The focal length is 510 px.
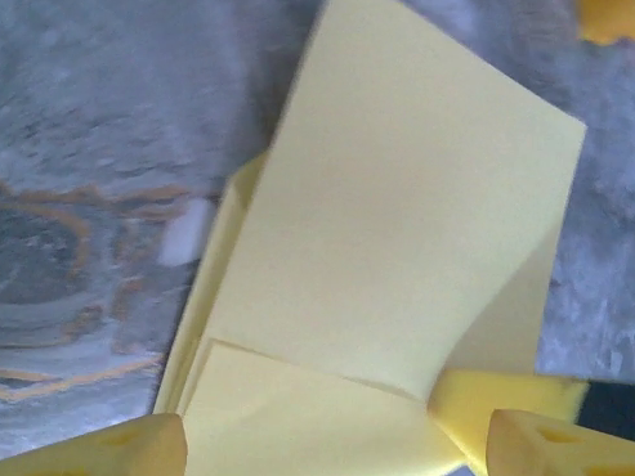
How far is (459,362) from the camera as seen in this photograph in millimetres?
154

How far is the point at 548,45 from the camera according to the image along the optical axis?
22.8 centimetres

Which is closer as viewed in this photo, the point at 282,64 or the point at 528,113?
the point at 282,64

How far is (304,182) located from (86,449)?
3.33 inches

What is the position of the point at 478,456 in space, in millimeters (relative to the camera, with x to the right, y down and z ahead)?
(43, 58, 131)

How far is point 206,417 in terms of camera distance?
0.443 feet

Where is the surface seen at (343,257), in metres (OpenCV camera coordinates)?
(0.007, 0.006, 0.141)

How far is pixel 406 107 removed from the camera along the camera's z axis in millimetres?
142

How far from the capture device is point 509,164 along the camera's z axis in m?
0.165

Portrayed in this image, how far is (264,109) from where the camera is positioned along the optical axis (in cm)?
13.7

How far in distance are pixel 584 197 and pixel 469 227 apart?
0.164m

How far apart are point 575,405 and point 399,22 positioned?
0.111 meters

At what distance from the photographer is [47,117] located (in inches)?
4.07

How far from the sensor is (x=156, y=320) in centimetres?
12.6

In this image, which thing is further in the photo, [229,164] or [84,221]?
[229,164]

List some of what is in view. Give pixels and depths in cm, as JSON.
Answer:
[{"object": "paper plane", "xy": [398, 237], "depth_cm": 14.6}]

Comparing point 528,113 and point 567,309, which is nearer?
point 528,113
